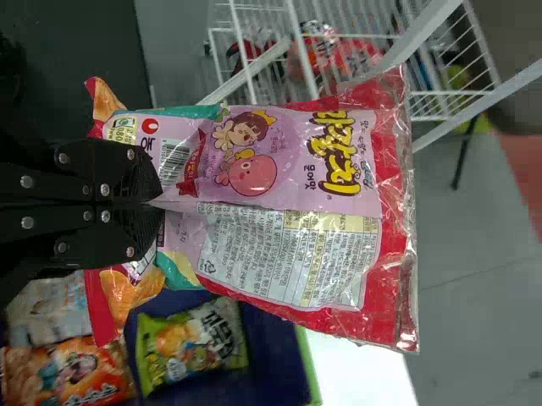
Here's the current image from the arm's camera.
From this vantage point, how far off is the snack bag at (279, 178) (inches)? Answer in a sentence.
It's about 6.6in away.
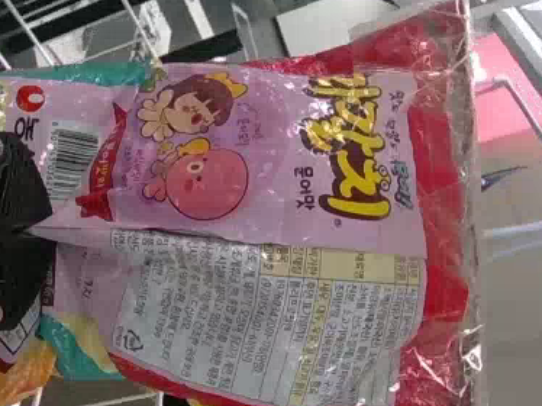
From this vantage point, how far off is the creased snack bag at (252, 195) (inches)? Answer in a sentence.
It's about 6.7in away.
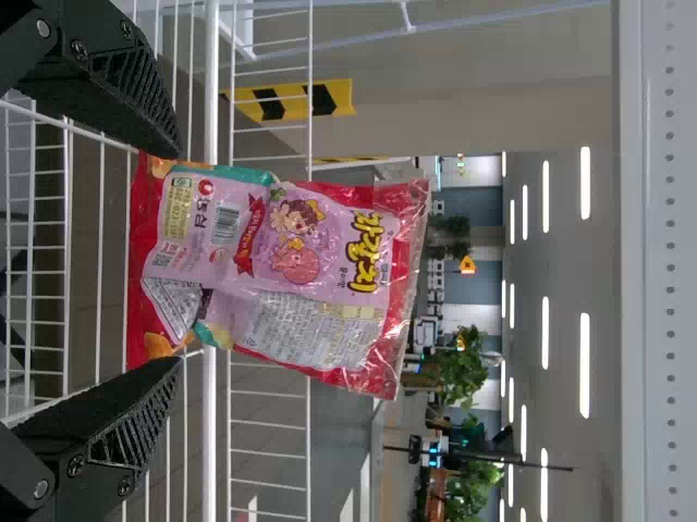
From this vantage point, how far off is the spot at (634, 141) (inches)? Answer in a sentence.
It's about 12.4in away.
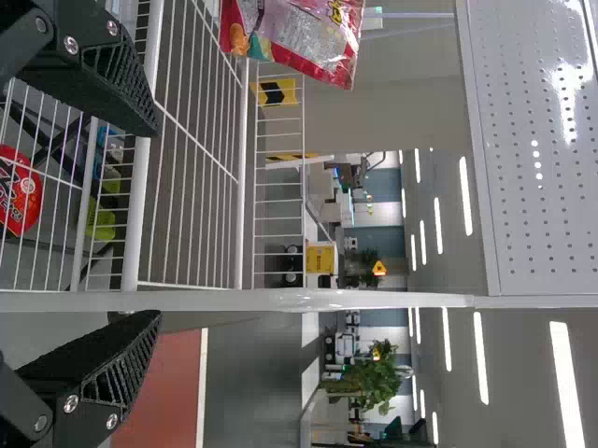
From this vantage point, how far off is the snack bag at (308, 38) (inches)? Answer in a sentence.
It's about 20.8in away.
